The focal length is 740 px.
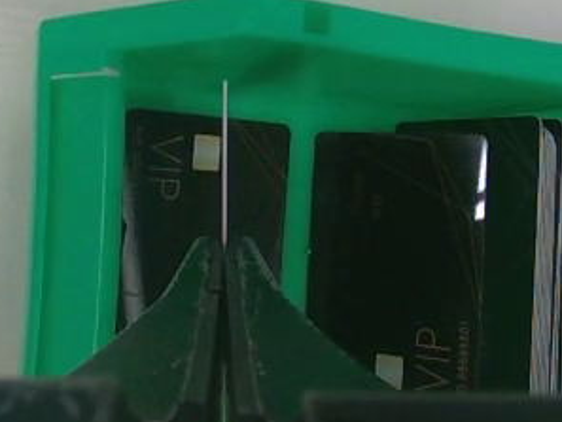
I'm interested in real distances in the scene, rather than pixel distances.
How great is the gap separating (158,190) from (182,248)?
20mm

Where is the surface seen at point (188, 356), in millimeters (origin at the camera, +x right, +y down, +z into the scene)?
(-11, 17, 88)

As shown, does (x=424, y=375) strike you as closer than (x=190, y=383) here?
No

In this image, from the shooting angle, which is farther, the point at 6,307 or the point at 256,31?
the point at 6,307

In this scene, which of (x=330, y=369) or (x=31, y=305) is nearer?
(x=330, y=369)

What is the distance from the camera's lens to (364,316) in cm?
23.4

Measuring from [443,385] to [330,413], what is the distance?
0.20 m

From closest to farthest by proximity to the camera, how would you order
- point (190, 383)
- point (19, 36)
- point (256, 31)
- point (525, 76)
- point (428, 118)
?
point (190, 383)
point (256, 31)
point (525, 76)
point (19, 36)
point (428, 118)

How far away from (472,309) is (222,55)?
108 millimetres

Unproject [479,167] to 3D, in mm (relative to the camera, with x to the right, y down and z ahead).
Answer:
(58, -13, 220)

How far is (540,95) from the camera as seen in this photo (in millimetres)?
196

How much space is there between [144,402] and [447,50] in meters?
0.12

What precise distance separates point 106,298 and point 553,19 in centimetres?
19.9

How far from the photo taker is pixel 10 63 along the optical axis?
209 mm

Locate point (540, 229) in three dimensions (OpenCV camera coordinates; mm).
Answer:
(72, 5, 212)

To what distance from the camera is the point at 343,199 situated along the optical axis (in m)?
0.24

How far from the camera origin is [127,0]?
221 mm

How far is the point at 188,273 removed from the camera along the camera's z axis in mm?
124

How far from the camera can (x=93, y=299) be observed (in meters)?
0.18

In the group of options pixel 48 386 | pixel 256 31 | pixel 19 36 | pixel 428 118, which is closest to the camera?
pixel 48 386

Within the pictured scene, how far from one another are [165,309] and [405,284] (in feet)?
0.45

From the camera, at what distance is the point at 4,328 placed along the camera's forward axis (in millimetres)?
212

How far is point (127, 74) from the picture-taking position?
0.642ft
